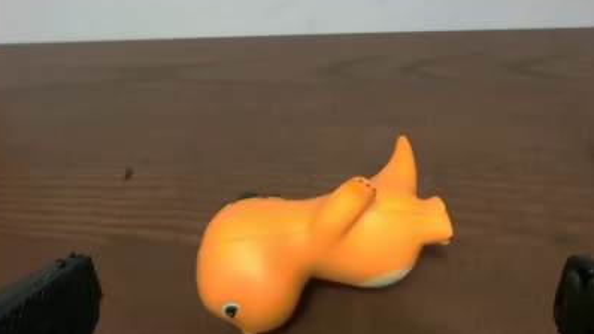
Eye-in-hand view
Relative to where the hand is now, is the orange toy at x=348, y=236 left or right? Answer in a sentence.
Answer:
With the gripper as reference, the orange toy at x=348, y=236 sits to the right.
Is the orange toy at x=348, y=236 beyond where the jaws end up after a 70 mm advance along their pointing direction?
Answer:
yep
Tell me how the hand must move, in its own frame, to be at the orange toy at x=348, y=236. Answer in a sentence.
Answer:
In the end effector's own frame, reaching the orange toy at x=348, y=236 takes a move of 15 mm right, 97 mm down and 126 mm forward.
